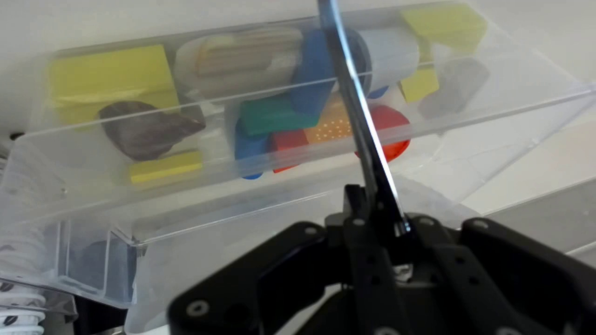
How far does the spot at pixel column 271, row 216 lie from the point of view of this shot?
a) 28.4 inches
b) 4.3 inches
c) 15.2 inches
d) 8.1 inches
c) 15.2 inches

Compare the depth of the spot at pixel column 493, row 231 and the spot at pixel column 492, row 148; which is closer to the camera?
a) the spot at pixel column 493, row 231
b) the spot at pixel column 492, row 148
a) the spot at pixel column 493, row 231

I need to know which of the spot at pixel column 126, row 249 and the spot at pixel column 271, row 83 is farther from the camera.
a) the spot at pixel column 126, row 249
b) the spot at pixel column 271, row 83
a) the spot at pixel column 126, row 249

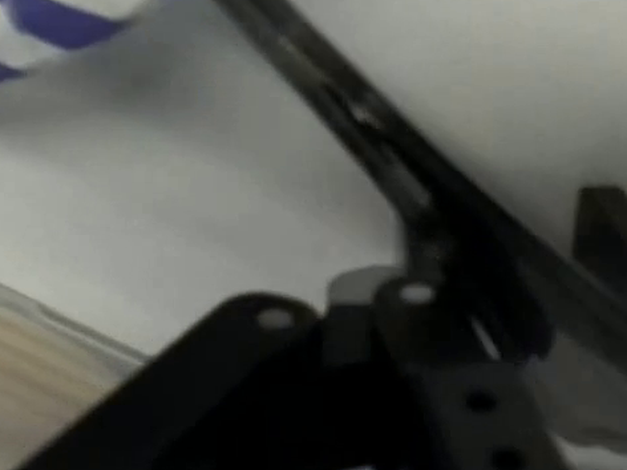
How far does the spot at pixel column 45, row 340 lie from the point of view of this shot?
a) 20.2 inches
b) 4.9 inches
c) 7.9 inches
d) 12.6 inches
c) 7.9 inches

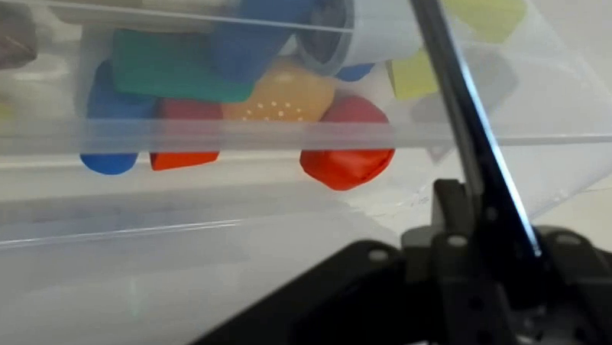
How far does the spot at pixel column 436, row 21 lie from the point of view of this shot?
a) 16.1 inches
b) 9.3 inches
c) 27.8 inches
d) 5.4 inches
d) 5.4 inches

